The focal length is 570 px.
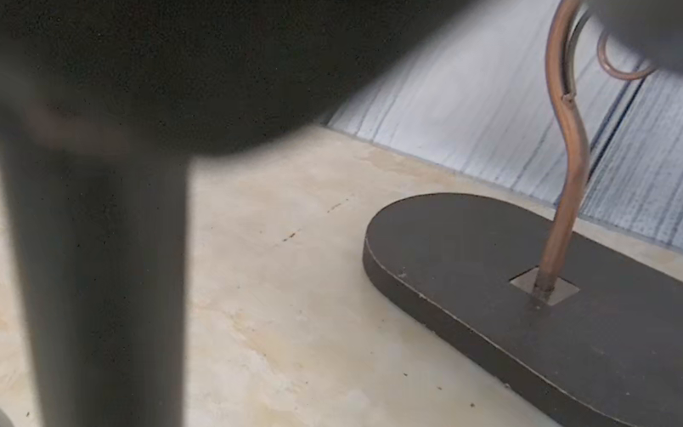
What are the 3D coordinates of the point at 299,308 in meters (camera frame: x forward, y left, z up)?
(0.360, 0.027, -0.055)

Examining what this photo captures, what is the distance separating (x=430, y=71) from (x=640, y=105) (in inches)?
5.90

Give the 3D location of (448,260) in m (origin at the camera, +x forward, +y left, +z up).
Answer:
(0.383, -0.057, -0.028)

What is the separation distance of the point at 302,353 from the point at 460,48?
0.995 ft

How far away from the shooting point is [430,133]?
0.566 meters

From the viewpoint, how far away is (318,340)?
0.339 m

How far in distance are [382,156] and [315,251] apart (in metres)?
0.151

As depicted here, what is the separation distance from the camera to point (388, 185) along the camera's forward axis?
0.494m

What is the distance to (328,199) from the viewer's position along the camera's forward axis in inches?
18.54

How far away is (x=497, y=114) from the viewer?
1.737 ft

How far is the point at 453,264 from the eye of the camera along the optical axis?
14.92 inches

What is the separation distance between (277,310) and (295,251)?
0.205 feet

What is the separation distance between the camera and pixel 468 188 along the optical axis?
50.4 cm

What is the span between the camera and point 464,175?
525 millimetres

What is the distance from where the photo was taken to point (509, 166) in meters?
0.533

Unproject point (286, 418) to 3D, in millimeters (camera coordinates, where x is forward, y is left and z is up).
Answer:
(289, 28, -97)
